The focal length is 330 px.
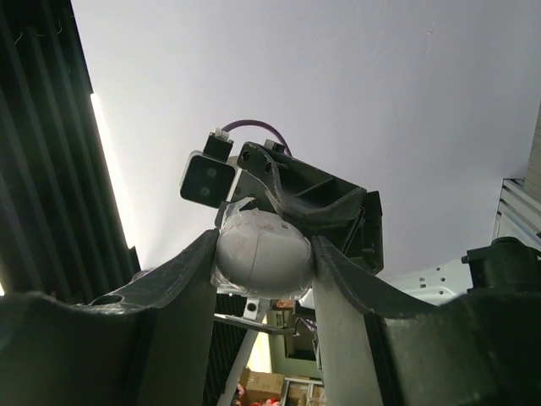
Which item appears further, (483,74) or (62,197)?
(62,197)

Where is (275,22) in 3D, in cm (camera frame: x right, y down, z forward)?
(0.8, -35.9, 65.5)

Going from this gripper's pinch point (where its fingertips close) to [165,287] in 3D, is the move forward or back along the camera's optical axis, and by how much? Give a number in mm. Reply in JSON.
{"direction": "back", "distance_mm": 67}

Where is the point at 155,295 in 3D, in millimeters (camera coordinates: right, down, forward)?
(-27, 21, 76)

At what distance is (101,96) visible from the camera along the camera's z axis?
0.790 m

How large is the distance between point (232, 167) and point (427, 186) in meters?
0.563

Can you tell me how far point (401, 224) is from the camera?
757mm

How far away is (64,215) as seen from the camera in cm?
190.3

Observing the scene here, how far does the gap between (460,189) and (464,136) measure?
112 mm

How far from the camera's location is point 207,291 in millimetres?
116

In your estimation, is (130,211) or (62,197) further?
(62,197)

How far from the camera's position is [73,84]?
6.877ft

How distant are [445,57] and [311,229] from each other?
2.022 ft

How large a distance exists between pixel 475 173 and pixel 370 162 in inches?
8.42

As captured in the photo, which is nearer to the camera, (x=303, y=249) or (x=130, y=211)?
(x=303, y=249)

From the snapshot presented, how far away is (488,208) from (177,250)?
30.05 inches

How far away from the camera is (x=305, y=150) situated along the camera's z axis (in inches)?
29.10

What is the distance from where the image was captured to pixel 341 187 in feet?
0.727

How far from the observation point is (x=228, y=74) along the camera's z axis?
0.711 meters

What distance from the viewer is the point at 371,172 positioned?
727 mm

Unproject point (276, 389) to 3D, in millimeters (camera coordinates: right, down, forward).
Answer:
(55, 2034, 3578)

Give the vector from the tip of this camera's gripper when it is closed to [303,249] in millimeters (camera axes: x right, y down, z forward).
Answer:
(15, 1, -19)

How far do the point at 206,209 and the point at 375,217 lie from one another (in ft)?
1.841

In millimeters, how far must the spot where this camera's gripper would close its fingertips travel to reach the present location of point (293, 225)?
17

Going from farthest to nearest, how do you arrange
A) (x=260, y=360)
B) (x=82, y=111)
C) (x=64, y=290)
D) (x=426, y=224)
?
(x=260, y=360)
(x=82, y=111)
(x=64, y=290)
(x=426, y=224)

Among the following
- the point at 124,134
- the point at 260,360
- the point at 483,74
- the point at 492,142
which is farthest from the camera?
the point at 260,360

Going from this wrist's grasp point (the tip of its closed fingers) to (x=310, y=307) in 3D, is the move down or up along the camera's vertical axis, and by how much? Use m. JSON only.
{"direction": "down", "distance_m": 0.150}
